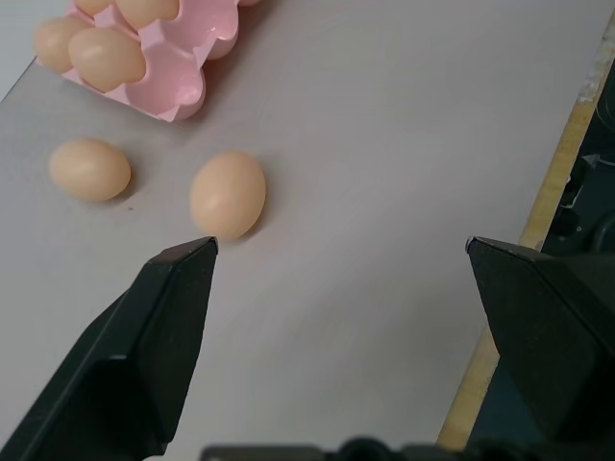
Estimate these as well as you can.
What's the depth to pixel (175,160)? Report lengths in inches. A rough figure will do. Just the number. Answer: 10
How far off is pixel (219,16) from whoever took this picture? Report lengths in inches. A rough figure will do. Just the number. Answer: 10
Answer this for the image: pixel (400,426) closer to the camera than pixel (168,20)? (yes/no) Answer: yes
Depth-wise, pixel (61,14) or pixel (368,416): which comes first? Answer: pixel (368,416)
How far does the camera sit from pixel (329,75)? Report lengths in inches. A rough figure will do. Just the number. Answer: 9
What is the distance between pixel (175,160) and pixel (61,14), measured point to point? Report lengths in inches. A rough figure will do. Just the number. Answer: 8
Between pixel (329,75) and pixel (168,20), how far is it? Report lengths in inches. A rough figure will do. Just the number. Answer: 4
